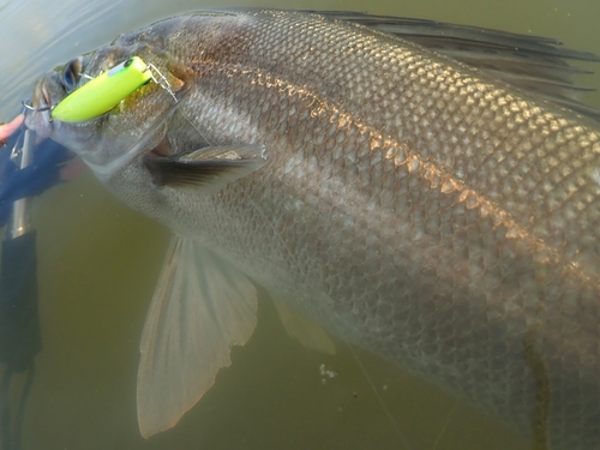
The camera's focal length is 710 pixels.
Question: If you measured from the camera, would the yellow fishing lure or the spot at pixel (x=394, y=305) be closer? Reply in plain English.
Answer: Out of the yellow fishing lure and the spot at pixel (x=394, y=305), closest to the camera is the spot at pixel (x=394, y=305).

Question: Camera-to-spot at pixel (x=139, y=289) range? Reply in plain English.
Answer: The z-distance from the camera to the spot at pixel (x=139, y=289) is 637 mm.

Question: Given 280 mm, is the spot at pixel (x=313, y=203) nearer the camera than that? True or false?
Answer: False

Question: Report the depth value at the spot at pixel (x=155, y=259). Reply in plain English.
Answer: From the lens, the spot at pixel (x=155, y=259) is about 647 mm away.

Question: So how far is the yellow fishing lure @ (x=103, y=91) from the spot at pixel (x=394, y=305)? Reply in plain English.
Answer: A straight line from the yellow fishing lure @ (x=103, y=91) to the spot at pixel (x=394, y=305) would be 267 mm long.

